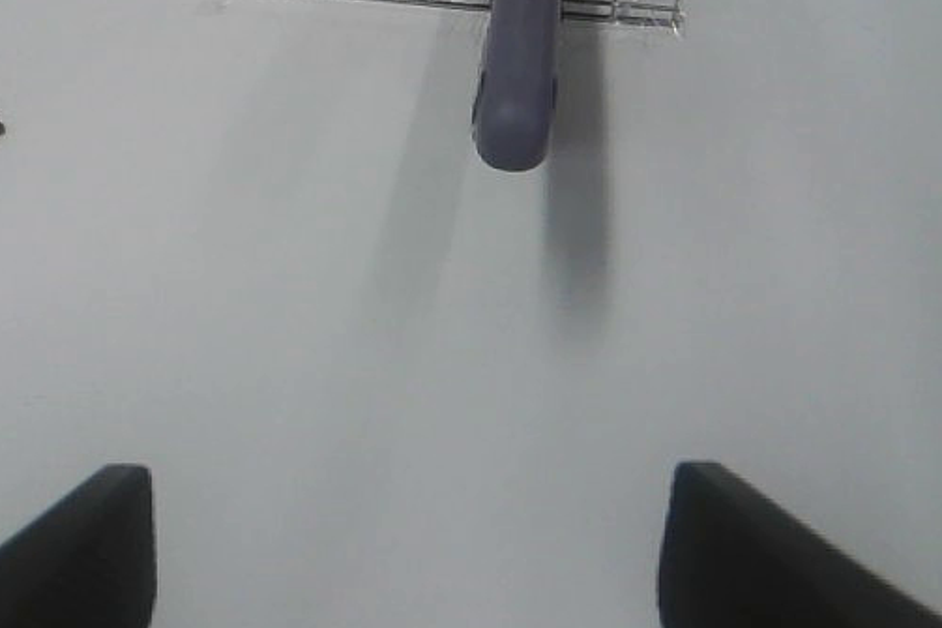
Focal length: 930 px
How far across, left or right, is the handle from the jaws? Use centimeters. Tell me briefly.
It's 4.0 centimetres right.
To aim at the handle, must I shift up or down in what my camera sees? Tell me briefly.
I'd say up.
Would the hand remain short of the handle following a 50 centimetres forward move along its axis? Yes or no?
No.
